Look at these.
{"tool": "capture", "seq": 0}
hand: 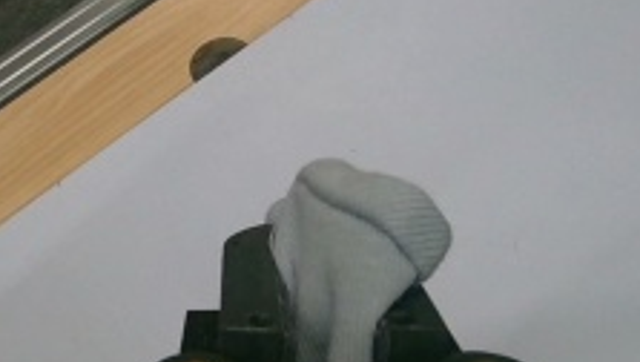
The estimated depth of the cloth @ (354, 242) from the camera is 9.4cm.
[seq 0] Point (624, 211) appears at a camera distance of 38.7cm.
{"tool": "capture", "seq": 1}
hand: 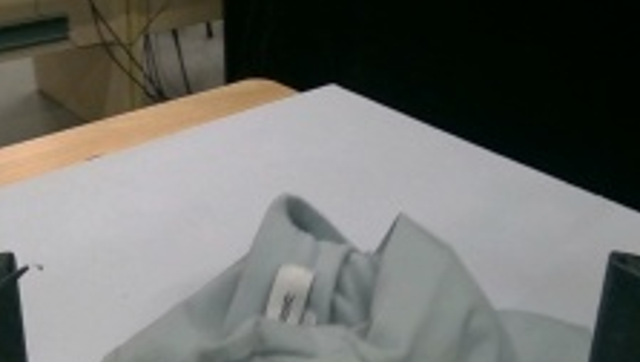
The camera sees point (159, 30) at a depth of 164.1cm.
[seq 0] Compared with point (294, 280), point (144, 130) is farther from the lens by 31.3cm.
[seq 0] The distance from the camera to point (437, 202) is 39.0cm.
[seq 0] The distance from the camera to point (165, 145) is 40.7cm.
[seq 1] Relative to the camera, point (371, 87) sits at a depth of 115.5cm.
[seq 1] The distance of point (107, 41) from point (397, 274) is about 150.7cm.
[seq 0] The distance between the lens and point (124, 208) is 38.6cm.
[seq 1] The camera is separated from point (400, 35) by 107.6cm.
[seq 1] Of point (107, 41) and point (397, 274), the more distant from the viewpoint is point (107, 41).
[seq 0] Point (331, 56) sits 44.1cm from the camera.
